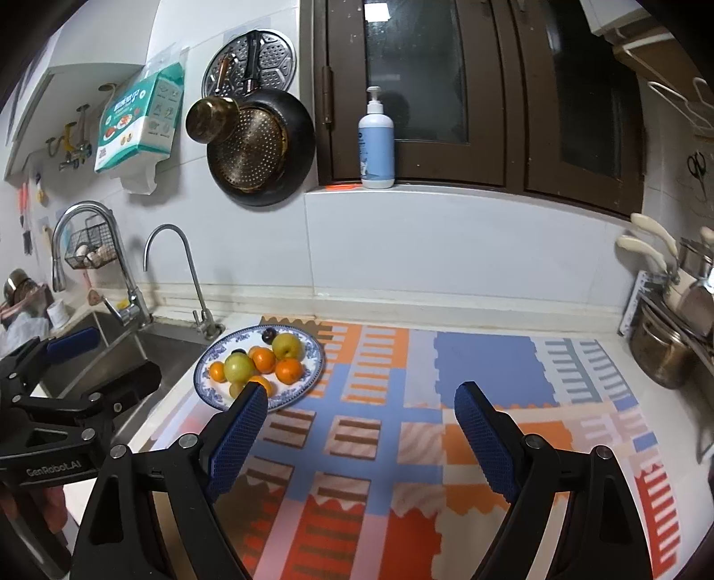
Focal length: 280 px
please estimate depth for the blue-patterned plate seen at (314, 352)
Report lengths in inches. Return JSON.

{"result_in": 17.1}

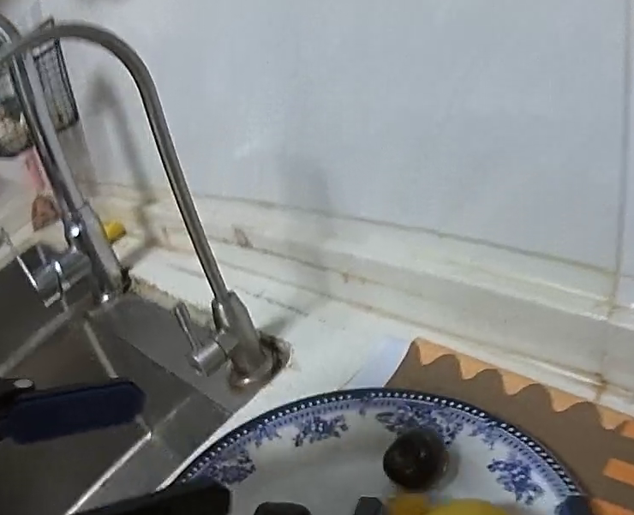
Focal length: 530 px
please estimate depth for the spot at pixel (429, 263)
Report lengths in inches. Return JSON.

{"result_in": 12.3}

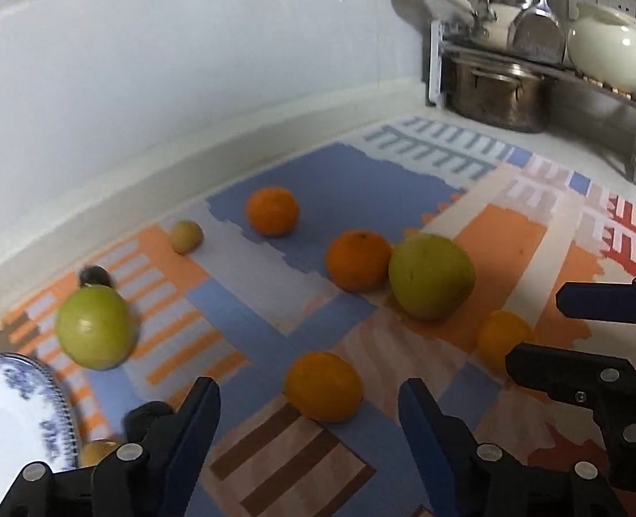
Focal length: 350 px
please estimate depth for the steel pot seen at (497, 87)
Report lengths in inches. Return JSON.

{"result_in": 18.0}

